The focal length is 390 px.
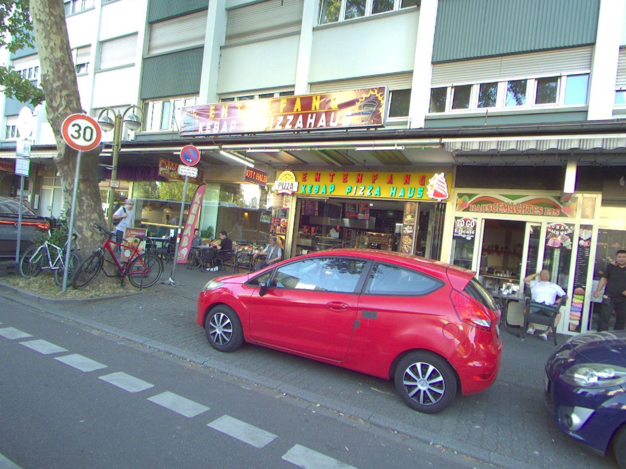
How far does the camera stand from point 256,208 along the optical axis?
40.4ft

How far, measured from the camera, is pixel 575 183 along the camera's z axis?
695cm

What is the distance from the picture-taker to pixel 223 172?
499 inches

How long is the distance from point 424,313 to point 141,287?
19.5 feet

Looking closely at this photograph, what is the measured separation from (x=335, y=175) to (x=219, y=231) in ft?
16.1

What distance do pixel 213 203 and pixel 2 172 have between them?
47.1ft

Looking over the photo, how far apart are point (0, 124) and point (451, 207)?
2250 cm

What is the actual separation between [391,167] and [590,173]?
416 centimetres

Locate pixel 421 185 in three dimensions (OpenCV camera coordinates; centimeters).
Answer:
(265, -115, 950)

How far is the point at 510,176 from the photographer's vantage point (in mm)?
8672

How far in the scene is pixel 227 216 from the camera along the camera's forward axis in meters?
13.5

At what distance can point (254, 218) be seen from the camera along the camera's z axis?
15.0 meters

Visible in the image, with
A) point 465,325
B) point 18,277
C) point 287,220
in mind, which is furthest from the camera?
point 287,220

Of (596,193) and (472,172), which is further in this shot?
(472,172)

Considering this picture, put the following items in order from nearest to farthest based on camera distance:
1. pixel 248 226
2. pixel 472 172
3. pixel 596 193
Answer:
1. pixel 596 193
2. pixel 472 172
3. pixel 248 226

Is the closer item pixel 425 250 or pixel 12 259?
pixel 12 259

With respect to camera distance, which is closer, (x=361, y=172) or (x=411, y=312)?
(x=411, y=312)

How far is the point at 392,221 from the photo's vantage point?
1596 cm

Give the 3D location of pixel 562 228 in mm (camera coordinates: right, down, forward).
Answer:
(5118, -124, 8086)

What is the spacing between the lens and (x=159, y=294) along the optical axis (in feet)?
24.7

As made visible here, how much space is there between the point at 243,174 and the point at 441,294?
31.0 ft

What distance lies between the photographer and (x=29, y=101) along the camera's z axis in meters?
7.24

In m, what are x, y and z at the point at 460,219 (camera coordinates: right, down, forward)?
(3.44, -0.32, 9.11)
